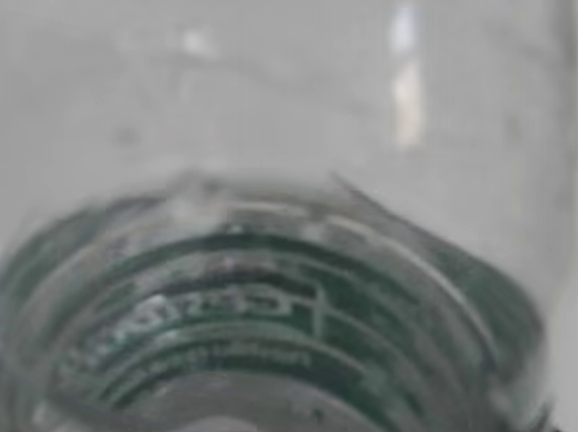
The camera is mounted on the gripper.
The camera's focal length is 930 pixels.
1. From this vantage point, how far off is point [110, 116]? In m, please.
Depth: 0.309m.
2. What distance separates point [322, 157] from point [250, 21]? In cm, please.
It comes to 9.6cm.
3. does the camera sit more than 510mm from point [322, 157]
No.
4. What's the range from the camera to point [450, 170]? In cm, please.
30.0cm.
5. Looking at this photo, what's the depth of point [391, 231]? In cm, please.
Approximately 26.9cm.
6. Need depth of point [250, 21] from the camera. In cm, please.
Roughly 37.0cm.
